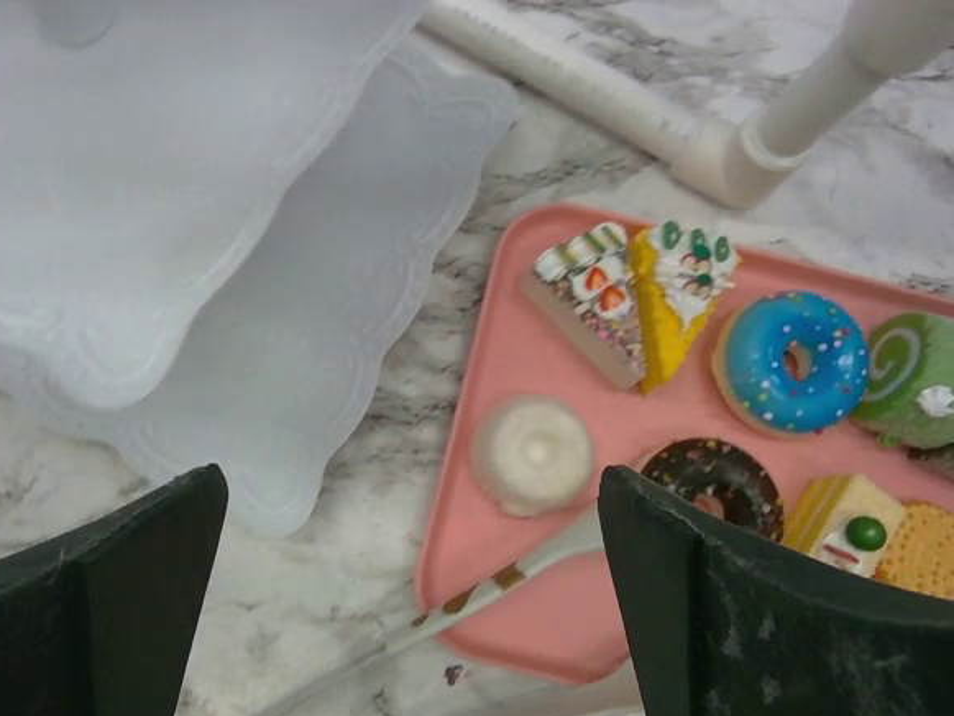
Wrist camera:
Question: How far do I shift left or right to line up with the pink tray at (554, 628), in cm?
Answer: Roughly 6.1 cm right for the pink tray at (554, 628).

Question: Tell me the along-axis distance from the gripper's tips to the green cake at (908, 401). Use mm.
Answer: 95 mm.

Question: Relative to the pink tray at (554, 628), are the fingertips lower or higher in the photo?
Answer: In the photo, the fingertips appear higher than the pink tray at (554, 628).

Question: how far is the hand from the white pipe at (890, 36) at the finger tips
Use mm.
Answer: The gap is 217 mm.

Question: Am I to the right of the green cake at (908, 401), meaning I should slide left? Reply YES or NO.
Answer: NO

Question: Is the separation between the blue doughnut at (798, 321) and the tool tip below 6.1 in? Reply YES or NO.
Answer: NO

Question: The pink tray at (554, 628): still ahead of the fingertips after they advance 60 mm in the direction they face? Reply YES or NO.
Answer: NO

